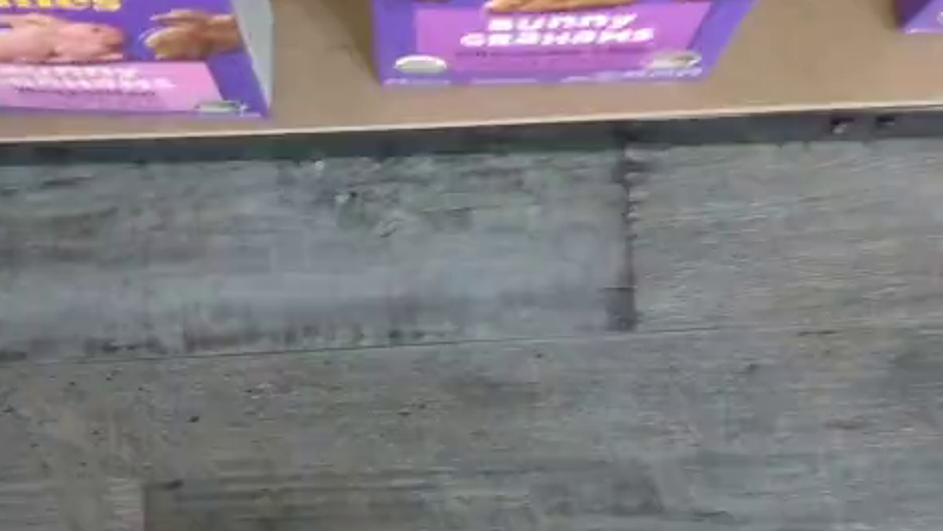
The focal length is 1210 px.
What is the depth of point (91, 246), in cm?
59.3
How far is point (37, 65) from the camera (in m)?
0.44
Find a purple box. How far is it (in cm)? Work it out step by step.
Pixel: (475, 7)
Endpoints: (374, 8), (748, 8)
Apparent span = 748 − 374 = 374 px
Real span ≈ 13.5 cm
Distance = focal length × real span / apparent span = 1210 × 13.5 / 374 = 43.7 cm
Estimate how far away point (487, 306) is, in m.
0.58
